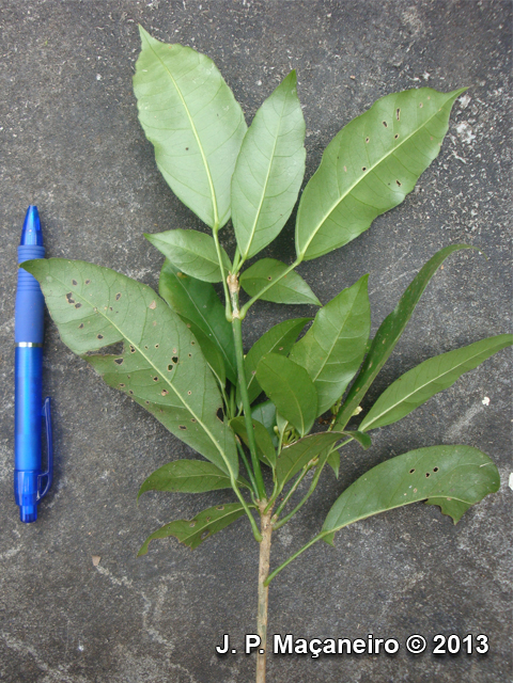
Query: what depth is the pen barrel @ 28,408 at
Roughly is fine.
Result: Around 26 centimeters.
Query: what depth is the pen clip at
Roughly is fine.
Result: Around 26 centimeters.
Query: what depth is the leaf midrib @ 193,130 at
Roughly is fine.
Result: Around 23 centimeters.
Query: what depth is the blue pen at
Roughly is fine.
Result: Around 26 centimeters.
